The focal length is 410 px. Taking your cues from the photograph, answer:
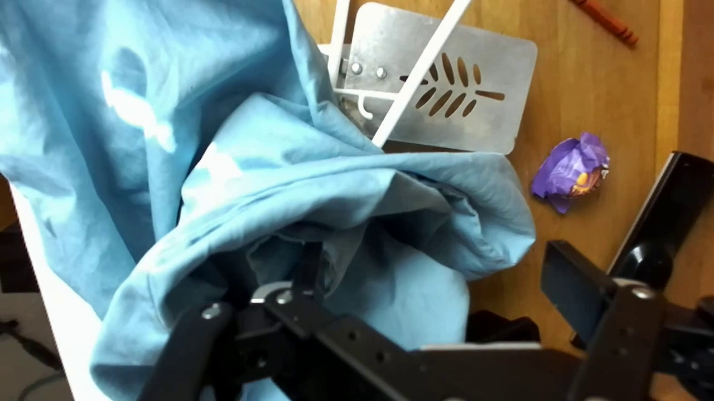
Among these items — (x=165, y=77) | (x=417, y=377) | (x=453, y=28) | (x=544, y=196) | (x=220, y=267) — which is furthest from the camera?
(x=544, y=196)

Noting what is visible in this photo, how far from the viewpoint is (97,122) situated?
0.210 meters

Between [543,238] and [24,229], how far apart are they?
0.364m

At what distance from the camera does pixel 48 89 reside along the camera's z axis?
18.7 cm

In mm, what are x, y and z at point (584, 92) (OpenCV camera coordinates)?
(178, -88, 325)

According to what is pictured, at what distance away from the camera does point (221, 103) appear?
226 millimetres

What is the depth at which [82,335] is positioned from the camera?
0.833 ft

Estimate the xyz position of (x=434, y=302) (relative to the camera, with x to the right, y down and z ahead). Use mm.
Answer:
(39, 52, 211)

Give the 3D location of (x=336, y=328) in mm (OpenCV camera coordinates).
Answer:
(-5, 29, 94)

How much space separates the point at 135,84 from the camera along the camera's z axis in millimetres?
202

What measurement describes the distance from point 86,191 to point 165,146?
0.040 metres

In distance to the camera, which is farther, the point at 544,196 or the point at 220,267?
the point at 544,196

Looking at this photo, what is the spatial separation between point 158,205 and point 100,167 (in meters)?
0.036

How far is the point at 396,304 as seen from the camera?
21.4cm

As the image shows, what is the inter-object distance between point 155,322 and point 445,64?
211 millimetres

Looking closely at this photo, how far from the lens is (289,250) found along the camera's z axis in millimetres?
169

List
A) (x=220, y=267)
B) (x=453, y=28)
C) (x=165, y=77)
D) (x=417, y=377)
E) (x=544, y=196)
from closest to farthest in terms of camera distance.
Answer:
(x=417, y=377) → (x=220, y=267) → (x=165, y=77) → (x=453, y=28) → (x=544, y=196)

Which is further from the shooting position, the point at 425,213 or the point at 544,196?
the point at 544,196

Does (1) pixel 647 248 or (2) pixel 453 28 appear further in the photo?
(1) pixel 647 248

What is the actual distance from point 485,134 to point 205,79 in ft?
0.549

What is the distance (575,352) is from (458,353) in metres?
0.366

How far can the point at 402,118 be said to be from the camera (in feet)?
0.856

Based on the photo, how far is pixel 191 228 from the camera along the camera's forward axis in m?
0.140
